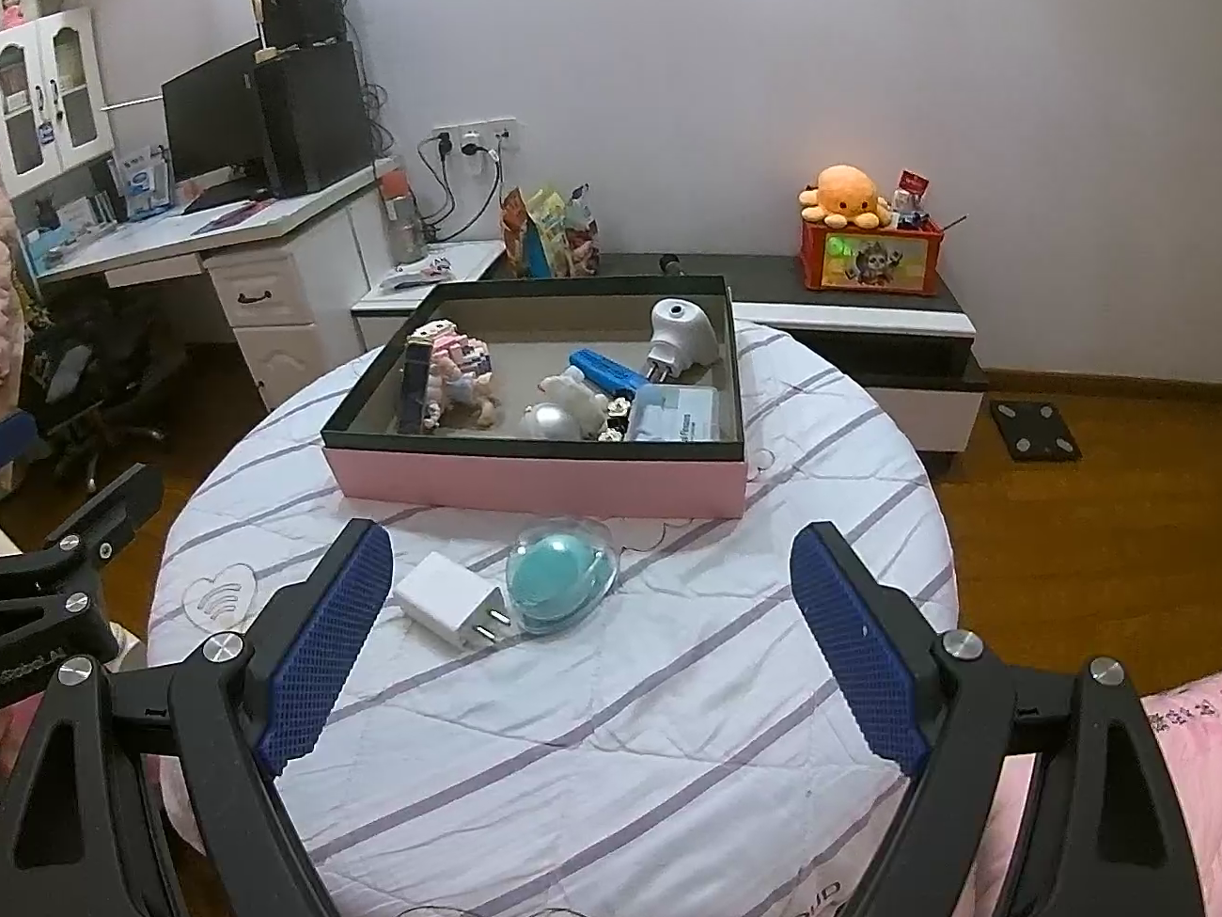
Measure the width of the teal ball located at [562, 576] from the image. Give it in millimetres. ~64 millimetres
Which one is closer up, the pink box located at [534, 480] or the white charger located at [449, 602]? the white charger
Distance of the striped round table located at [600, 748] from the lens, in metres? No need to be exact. ~0.23 metres
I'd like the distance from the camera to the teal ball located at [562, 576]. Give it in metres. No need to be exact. ~0.30 metres
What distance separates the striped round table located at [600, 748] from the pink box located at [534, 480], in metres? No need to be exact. ~0.17 metres
